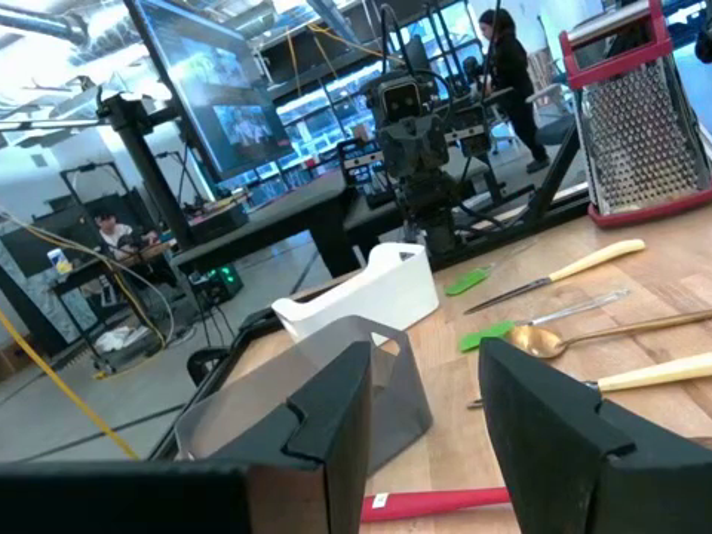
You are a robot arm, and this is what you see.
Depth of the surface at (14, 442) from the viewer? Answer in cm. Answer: Close to 358.9 cm.
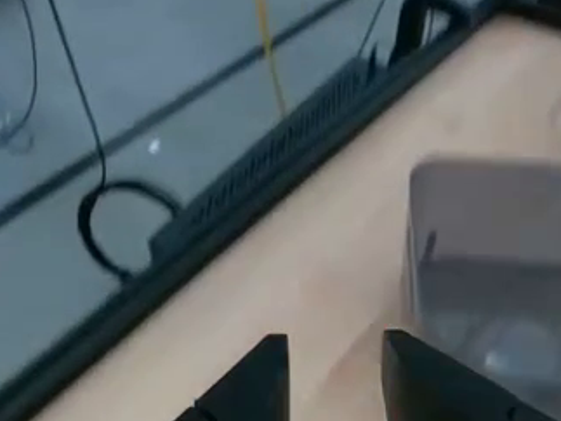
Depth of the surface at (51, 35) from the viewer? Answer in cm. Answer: Close to 237.5 cm.
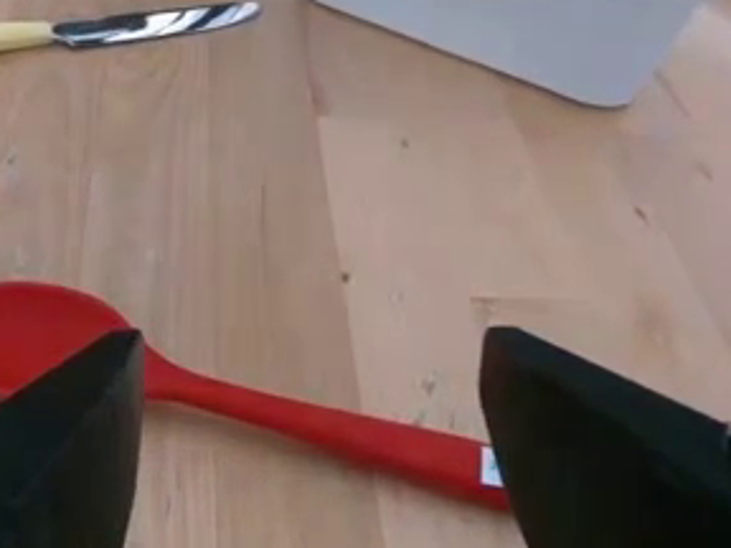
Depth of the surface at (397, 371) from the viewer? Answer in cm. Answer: Close to 28.0 cm.
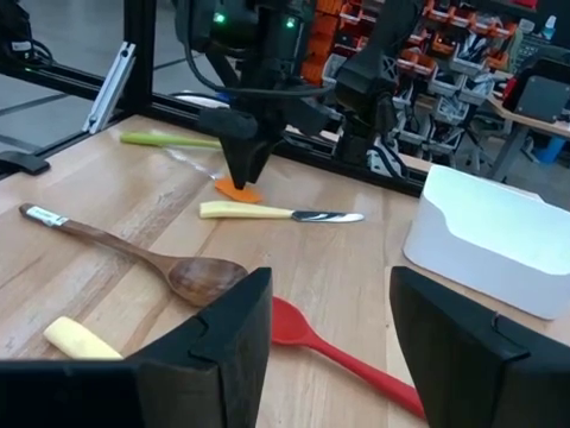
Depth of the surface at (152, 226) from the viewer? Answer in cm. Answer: Close to 40.0 cm.
